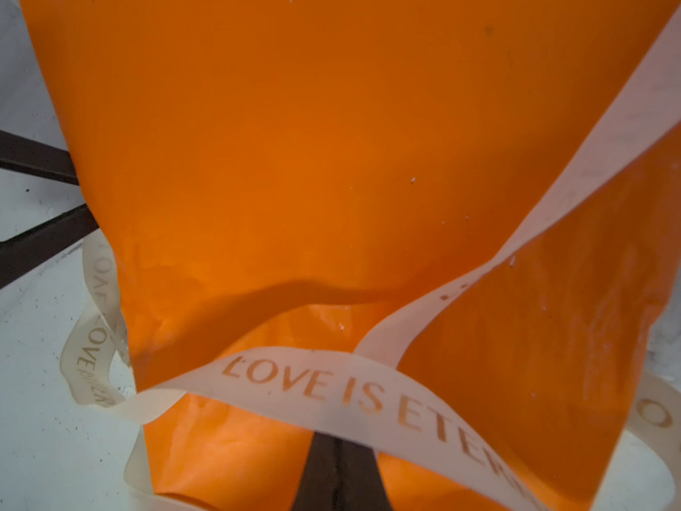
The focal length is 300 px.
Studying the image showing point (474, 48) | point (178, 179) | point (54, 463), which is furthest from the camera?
point (54, 463)

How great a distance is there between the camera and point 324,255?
0.382 feet

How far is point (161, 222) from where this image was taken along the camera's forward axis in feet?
0.40

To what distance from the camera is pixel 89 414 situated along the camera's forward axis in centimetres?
20.3

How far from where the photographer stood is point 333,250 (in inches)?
4.56

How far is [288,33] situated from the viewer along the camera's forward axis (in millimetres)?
107

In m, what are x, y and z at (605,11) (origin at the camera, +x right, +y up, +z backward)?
(0.083, 0.072, -0.093)

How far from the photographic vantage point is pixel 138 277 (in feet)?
0.40

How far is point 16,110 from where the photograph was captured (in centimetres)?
21.0

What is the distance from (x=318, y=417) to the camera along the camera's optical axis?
0.273 feet

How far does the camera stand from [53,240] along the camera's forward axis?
0.13m

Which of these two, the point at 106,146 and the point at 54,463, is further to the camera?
the point at 54,463

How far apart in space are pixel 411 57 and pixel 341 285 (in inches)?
3.14

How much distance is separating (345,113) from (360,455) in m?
0.10

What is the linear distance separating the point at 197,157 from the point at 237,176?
0.058 feet

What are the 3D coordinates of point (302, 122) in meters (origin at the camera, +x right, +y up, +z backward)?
(-0.014, 0.047, -0.112)

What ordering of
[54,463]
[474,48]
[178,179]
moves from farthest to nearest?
[54,463], [178,179], [474,48]

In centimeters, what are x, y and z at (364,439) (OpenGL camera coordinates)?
(0.6, -4.4, -7.9)

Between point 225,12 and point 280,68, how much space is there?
2.9cm

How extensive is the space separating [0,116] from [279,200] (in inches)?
10.11

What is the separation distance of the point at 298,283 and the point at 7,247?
0.382 ft

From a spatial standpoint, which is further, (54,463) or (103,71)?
(54,463)

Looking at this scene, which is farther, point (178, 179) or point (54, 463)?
point (54, 463)
